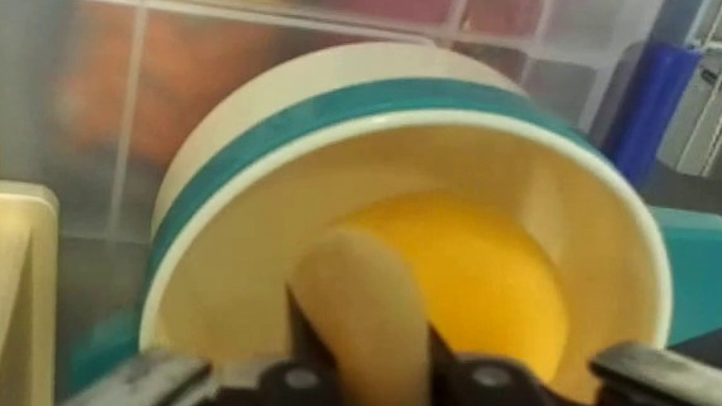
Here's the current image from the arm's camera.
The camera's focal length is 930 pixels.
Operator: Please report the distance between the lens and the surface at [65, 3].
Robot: The surface at [65, 3] is at a depth of 9.2 inches.
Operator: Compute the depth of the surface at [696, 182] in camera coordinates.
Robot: The distance from the camera to the surface at [696, 182] is 26.3 inches.
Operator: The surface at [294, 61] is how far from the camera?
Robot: The estimated depth of the surface at [294, 61] from the camera is 9.5 inches.
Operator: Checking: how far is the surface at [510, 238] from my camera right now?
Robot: Looking through the camera, the surface at [510, 238] is about 9.0 inches away.
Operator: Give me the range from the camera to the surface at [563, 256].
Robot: The z-distance from the camera to the surface at [563, 256] is 9.6 inches.
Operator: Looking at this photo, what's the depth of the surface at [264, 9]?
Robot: The camera sees the surface at [264, 9] at a depth of 9.6 inches.
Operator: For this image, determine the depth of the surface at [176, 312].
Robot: Looking through the camera, the surface at [176, 312] is about 8.8 inches away.
